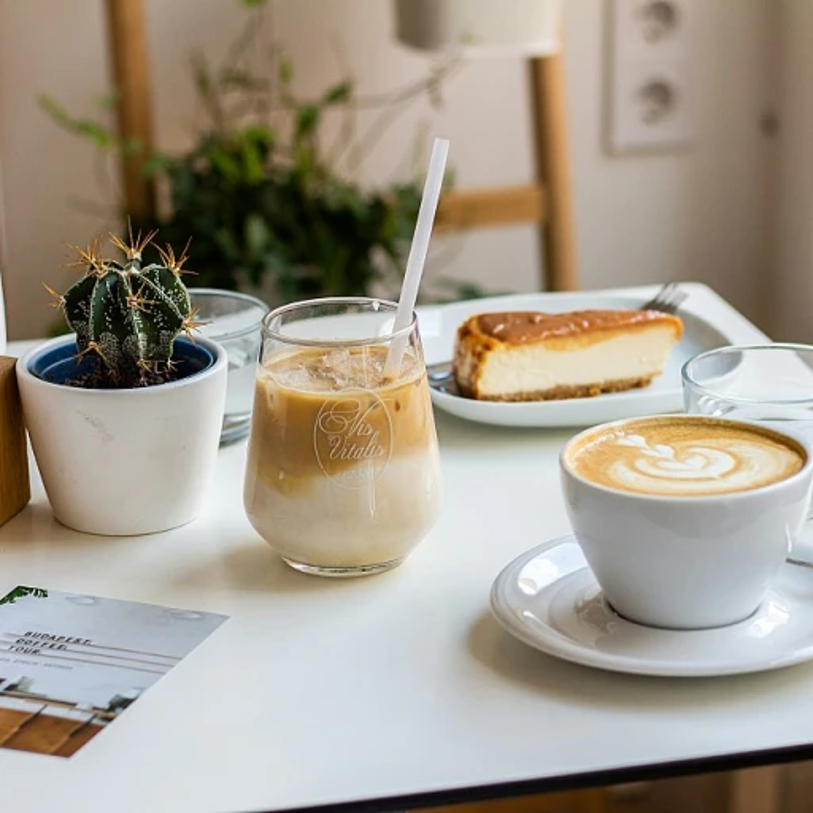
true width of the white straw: 0.7 centimetres
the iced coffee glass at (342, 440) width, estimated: 7.6 centimetres
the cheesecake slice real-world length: 11.3 centimetres
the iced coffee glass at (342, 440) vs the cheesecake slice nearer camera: the iced coffee glass
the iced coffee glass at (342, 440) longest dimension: 11.3 centimetres
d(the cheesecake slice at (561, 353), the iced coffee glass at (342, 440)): 22.1 centimetres
